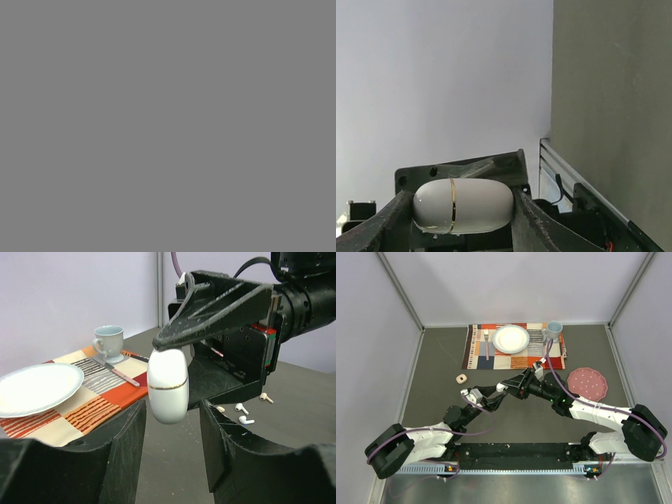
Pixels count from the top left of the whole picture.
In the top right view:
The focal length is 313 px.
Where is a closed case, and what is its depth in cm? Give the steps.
Pixel: (461, 206)
Endpoints: (462, 178), (462, 234)
Apparent span = 234 - 178 = 56 px
Real span ≈ 2.4 cm
Depth = focal length * real span / apparent span = 313 * 2.4 / 56 = 13.4 cm
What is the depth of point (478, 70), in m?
0.667
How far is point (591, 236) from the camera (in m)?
0.440
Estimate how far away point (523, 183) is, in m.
0.215
